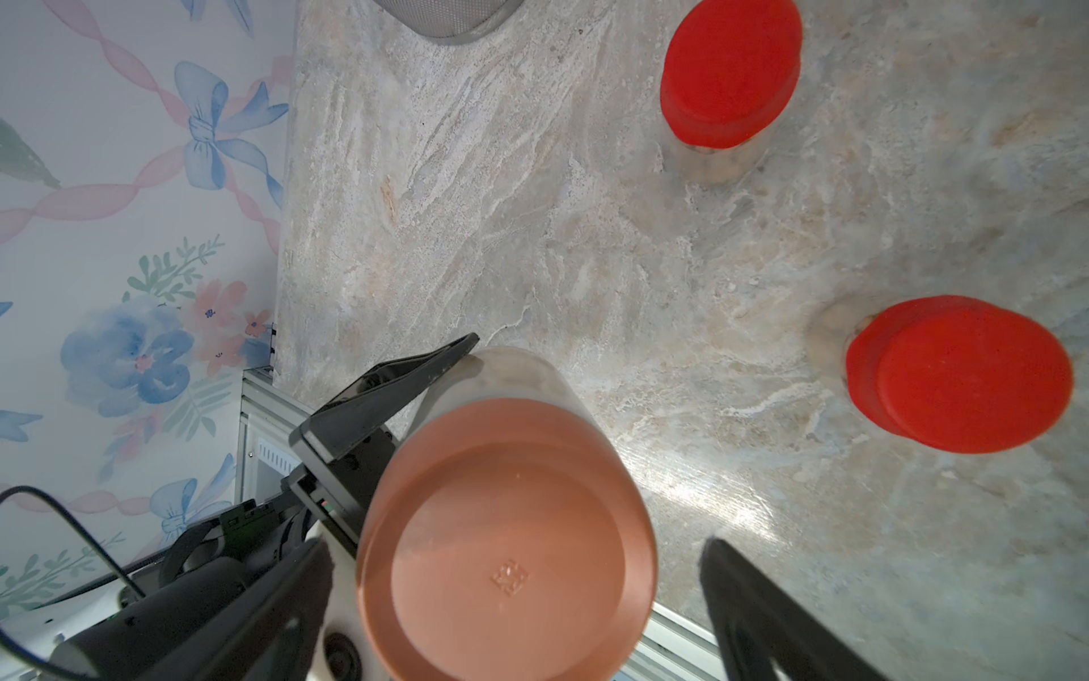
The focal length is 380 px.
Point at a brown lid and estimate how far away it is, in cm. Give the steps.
Location: (508, 568)
Edge pixels: (362, 539), (653, 539)
Apparent span = 653 - 362 = 291 px
True span ~ 7.2 cm
Depth = focal length * true span / apparent span = 380 * 7.2 / 291 = 9.4 cm
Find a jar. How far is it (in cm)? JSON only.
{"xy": [731, 69], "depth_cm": 20.6}
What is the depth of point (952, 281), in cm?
26.7
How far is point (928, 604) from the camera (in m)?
0.289
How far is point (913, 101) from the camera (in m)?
0.268
